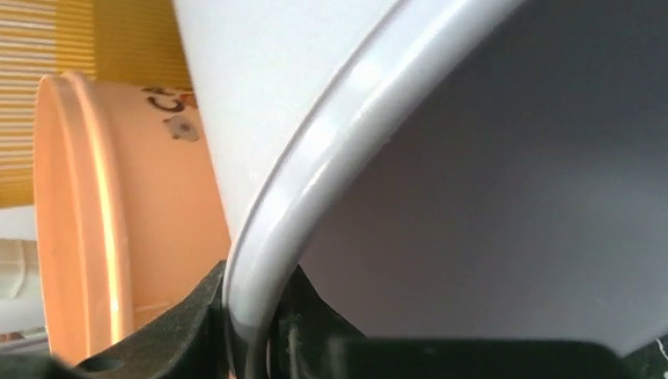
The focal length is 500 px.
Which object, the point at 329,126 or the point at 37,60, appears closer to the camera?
the point at 329,126

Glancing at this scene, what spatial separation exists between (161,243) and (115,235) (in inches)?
0.90

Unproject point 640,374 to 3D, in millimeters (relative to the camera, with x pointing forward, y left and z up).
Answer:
(274, -159, -97)

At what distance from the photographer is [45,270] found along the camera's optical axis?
15.49 inches

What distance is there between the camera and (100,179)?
0.228m

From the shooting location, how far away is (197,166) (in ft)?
0.860

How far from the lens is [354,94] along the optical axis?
0.245 feet

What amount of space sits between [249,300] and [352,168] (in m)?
0.036

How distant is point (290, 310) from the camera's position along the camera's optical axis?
0.319ft

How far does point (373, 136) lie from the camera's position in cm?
7.6

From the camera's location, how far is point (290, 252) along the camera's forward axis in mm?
90

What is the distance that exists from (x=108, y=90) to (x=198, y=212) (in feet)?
0.290

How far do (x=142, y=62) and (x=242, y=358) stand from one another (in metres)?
0.392

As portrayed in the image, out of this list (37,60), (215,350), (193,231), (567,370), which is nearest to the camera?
(567,370)

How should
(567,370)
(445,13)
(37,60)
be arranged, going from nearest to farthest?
(567,370), (445,13), (37,60)

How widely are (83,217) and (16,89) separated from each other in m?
0.218

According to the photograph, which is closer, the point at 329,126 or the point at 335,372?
the point at 335,372

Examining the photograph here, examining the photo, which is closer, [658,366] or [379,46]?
[379,46]

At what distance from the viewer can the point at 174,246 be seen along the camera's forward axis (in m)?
0.240

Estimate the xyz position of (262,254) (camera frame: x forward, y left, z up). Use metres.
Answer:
(0.091, 0.013, -0.012)

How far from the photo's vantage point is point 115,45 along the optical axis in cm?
41.6

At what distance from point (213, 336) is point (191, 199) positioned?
0.169 m

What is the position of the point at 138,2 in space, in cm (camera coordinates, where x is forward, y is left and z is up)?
(43.0, 17.3, 16.4)
